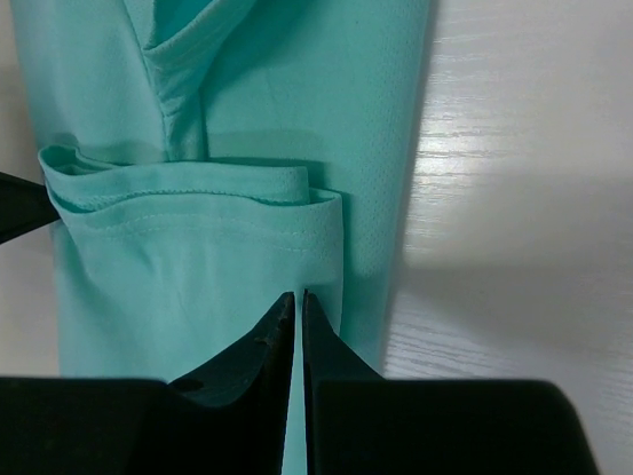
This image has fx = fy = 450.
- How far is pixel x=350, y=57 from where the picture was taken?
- 144 millimeters
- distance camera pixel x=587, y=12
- 118 millimeters
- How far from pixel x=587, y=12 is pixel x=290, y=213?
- 99 millimeters
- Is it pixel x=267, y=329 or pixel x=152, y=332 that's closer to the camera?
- pixel x=267, y=329
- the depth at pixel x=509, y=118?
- 131 millimeters
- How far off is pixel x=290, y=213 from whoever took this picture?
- 148 millimeters
